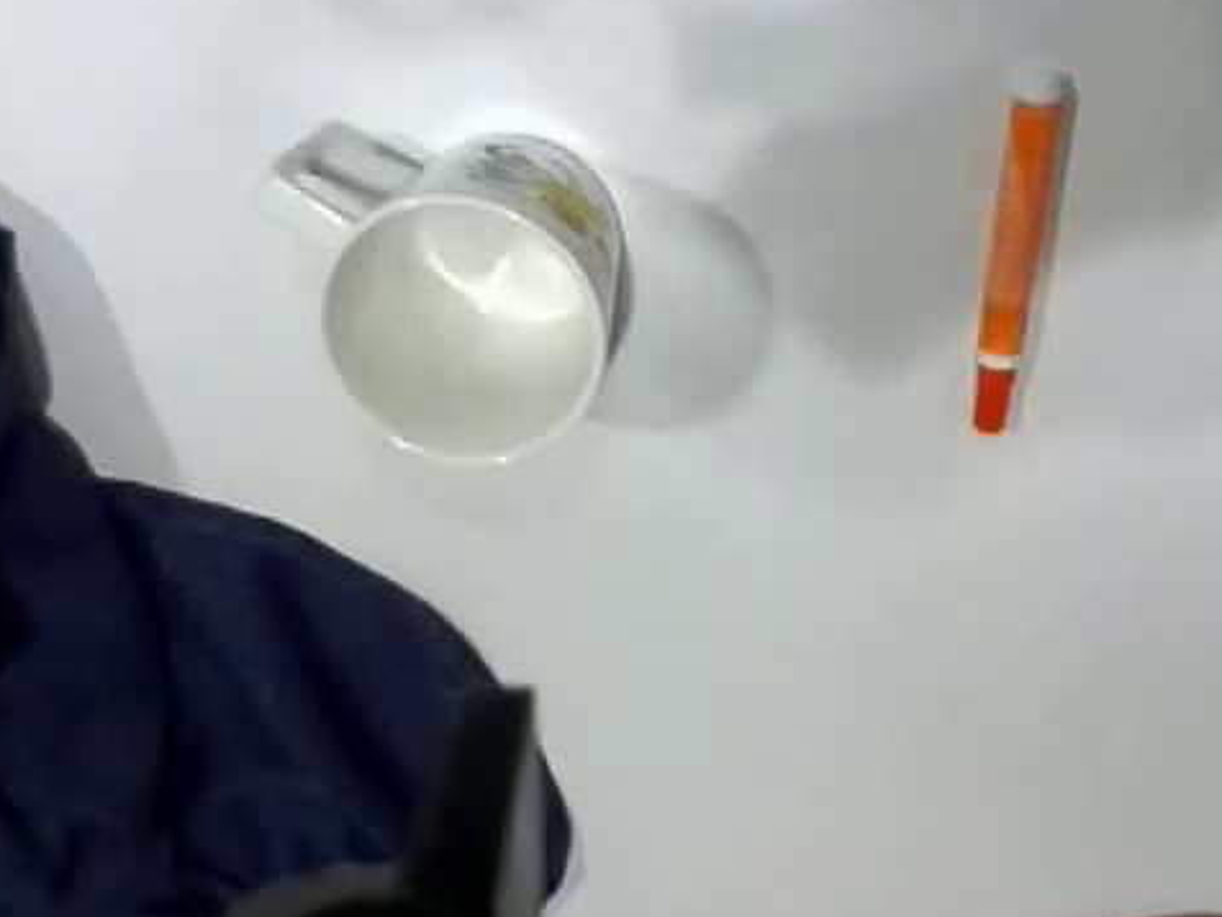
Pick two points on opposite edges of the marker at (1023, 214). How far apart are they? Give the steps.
Physical size: about 12.6 cm
Edges: (991, 431), (1046, 68)
Size in pixels = sqrt((1046 - 991)^2 + (431 - 68)^2) = 367 px
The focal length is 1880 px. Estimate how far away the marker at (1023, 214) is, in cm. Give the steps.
Distance = focal length * physical size / size in pixels = 1880 * 12.6 / 367 = 64.5 cm
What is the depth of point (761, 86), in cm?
63.3
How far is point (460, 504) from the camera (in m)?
0.73
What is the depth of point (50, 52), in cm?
66.1
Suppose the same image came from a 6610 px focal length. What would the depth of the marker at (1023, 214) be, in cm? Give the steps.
Distance = focal length * physical size / size in pixels = 6610 * 12.6 / 367 = 226.9 cm
